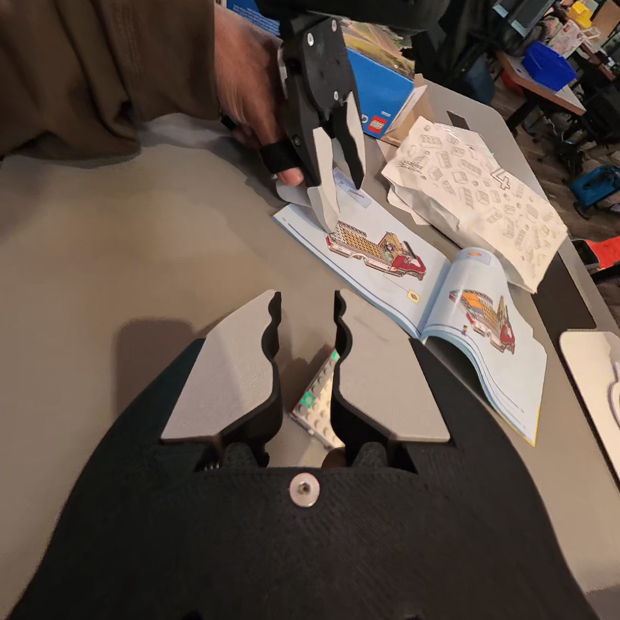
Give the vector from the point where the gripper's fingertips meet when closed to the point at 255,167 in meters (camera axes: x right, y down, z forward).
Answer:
(-0.057, -0.143, 0.132)

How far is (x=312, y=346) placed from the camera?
223mm

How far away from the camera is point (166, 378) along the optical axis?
0.08 metres

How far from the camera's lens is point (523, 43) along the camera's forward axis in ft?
5.19

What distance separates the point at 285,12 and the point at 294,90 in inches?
1.67

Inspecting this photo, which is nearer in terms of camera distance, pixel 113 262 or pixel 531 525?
pixel 531 525

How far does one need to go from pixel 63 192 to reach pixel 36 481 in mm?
196

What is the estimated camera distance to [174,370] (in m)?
0.08

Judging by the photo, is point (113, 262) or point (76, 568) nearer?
point (76, 568)

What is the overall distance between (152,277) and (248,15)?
304mm

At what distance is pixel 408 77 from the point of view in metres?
0.31

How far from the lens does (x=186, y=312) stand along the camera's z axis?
0.20 m

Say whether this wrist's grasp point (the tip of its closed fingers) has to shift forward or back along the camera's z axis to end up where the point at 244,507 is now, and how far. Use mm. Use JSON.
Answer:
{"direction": "back", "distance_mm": 97}

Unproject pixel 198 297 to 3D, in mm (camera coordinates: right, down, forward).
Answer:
(-87, -10, 204)

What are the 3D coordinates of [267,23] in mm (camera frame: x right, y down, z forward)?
(-46, -311, 282)

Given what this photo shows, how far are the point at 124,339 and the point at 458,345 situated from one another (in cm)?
26.4

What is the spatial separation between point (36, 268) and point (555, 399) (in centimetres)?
50.3

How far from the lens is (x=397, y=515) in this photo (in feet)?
0.15

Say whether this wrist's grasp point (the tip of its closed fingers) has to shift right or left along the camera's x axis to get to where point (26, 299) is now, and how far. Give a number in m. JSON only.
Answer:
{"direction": "left", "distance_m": 0.180}

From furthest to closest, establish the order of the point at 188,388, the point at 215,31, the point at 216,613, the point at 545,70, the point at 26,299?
the point at 545,70 → the point at 215,31 → the point at 26,299 → the point at 188,388 → the point at 216,613

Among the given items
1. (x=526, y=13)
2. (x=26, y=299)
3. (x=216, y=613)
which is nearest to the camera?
(x=216, y=613)

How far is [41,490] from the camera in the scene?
0.14 meters

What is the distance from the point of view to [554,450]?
27.2cm

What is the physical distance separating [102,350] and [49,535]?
9.6 cm

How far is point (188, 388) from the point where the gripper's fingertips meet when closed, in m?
0.08

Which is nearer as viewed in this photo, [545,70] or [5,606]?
[5,606]

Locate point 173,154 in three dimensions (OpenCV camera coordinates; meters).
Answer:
(-0.129, -0.147, 0.247)
